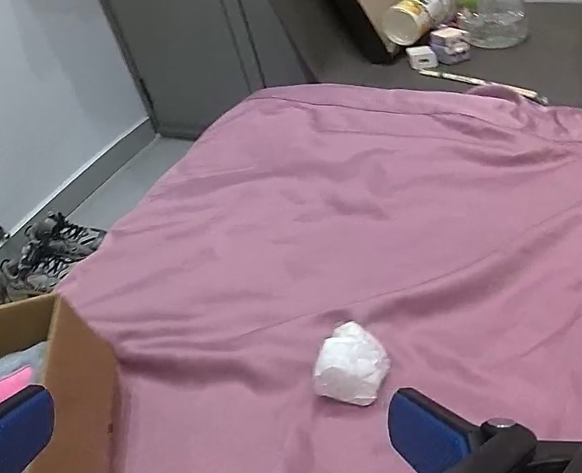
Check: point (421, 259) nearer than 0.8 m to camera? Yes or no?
yes
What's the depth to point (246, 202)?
491 mm
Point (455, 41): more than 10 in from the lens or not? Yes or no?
yes
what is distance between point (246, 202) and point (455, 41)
440 mm
